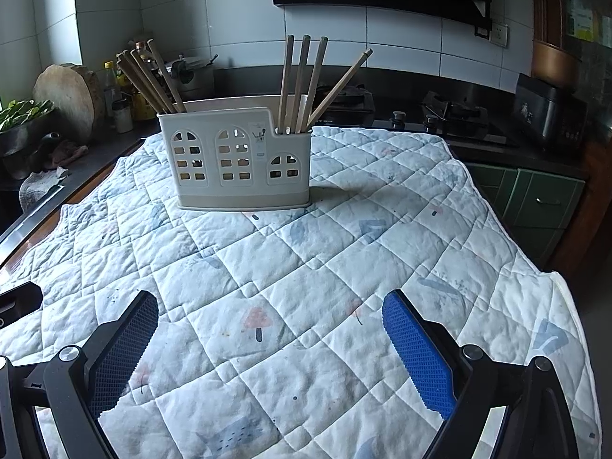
Ignore everything else; how wide is the white plastic utensil caddy at pixel (x=231, y=161)?
Answer: Roughly 18.6 centimetres.
